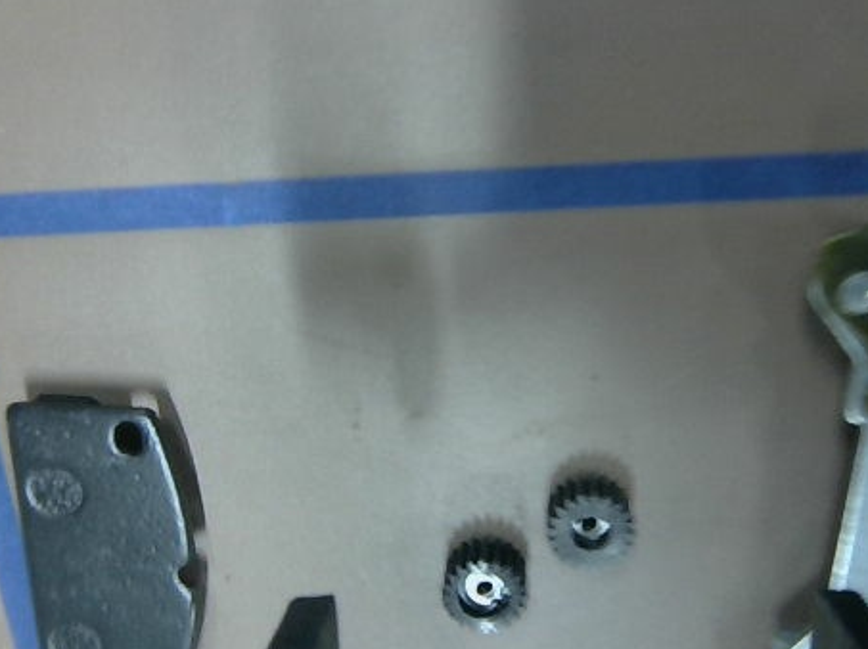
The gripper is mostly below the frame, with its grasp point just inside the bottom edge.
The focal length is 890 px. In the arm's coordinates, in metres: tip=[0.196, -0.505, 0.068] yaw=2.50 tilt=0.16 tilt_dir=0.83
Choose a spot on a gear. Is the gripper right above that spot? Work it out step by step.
Gear: at (593, 531)
Where the gripper would land: (556, 466)
Gap right in the image ~ 0.009 m
Gap up in the image ~ -0.015 m
Image right, in the arm's axes = (cos(yaw), sin(yaw)) = (cos(2.50), sin(2.50)) = (-0.801, 0.598)
Image up, in the arm's axes = (-sin(yaw), cos(yaw)) = (-0.598, -0.801)
Move = gap right * image right + gap up * image up = 0.009 * (-0.801, 0.598) + (-0.015) * (-0.598, -0.801) = (0.002, 0.017) m
Goal = tip + move = (0.196, -0.505) + (0.002, 0.017) = (0.198, -0.488) m
Distance to move = sqrt(0.002**2 + 0.017**2) = 0.017 m
Lined up (within 0.02 m)? 0.017 < 0.02, so yes
